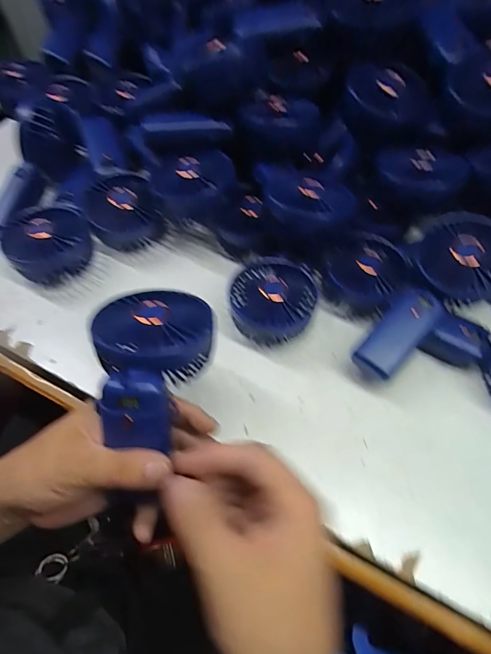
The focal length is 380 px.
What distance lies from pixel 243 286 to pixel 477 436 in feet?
0.849

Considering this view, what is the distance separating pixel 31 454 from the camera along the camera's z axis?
0.239m

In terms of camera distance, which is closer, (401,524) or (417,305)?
(401,524)

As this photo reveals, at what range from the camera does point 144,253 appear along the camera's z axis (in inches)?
17.99

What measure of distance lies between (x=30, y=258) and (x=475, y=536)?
1.566 ft

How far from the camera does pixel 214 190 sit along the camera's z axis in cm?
37.6

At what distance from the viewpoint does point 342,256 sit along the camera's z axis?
16.43 inches

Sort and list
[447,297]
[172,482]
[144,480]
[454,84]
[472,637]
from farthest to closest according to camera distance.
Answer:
[454,84] → [447,297] → [472,637] → [144,480] → [172,482]

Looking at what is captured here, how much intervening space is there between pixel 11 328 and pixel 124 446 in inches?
9.86

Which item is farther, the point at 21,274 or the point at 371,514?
the point at 21,274

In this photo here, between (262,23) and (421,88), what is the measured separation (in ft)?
0.585

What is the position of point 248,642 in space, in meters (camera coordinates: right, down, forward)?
(0.001, 0.139, 0.152)

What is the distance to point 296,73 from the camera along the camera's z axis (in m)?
0.460

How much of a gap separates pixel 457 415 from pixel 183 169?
1.177 ft

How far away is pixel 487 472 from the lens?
0.309 m

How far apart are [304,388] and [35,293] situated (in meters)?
0.310

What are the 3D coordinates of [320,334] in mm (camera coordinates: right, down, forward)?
(77, 9, 383)

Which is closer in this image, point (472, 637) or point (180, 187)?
point (472, 637)

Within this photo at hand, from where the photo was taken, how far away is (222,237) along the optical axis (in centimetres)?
43.0

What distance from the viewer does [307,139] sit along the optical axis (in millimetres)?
439

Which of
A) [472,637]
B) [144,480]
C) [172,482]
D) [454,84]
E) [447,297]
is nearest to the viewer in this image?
[172,482]

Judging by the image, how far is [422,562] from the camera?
0.889ft

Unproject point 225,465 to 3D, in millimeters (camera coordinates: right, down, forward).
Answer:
(-11, 78, 203)
